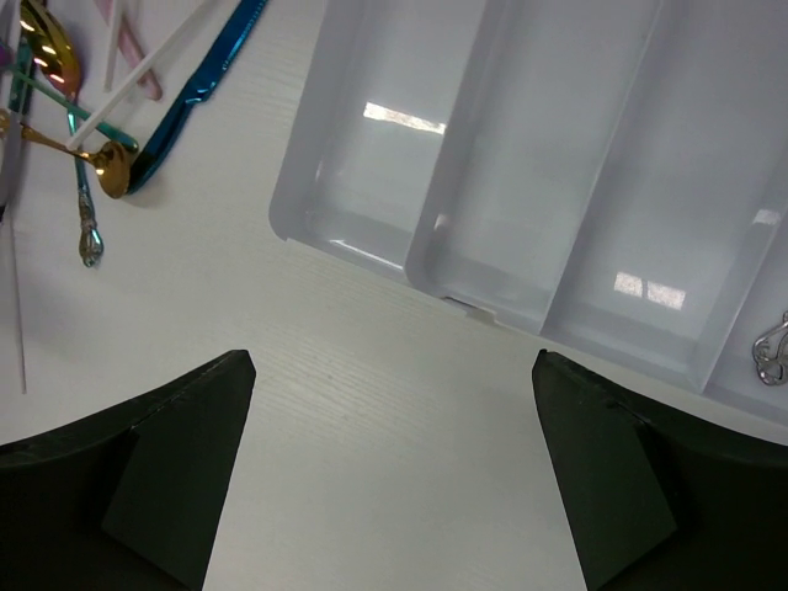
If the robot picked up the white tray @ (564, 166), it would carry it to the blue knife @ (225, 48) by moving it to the left in the frame.
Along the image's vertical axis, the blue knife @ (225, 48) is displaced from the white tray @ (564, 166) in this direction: up.
